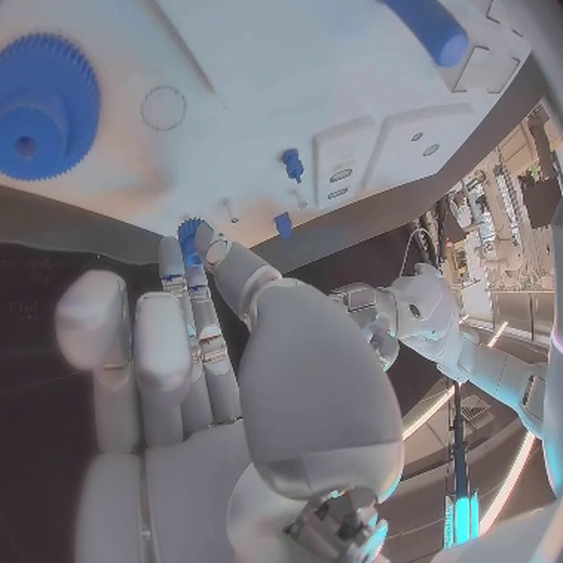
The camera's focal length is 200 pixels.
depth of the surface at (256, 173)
Approximately 16.1 centimeters.
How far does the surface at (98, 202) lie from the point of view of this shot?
Approximately 10.1 centimeters.
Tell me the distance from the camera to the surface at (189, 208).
Approximately 16.5 centimeters.
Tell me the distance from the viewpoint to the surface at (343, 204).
Approximately 28.9 centimeters.
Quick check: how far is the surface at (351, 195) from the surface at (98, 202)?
Approximately 27.3 centimeters.
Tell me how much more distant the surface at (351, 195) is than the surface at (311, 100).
Approximately 14.6 centimeters.
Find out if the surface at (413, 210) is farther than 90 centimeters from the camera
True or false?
False.
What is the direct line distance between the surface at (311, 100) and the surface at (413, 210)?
Approximately 48.7 centimeters.
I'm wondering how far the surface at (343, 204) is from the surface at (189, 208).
Approximately 21.8 centimeters.
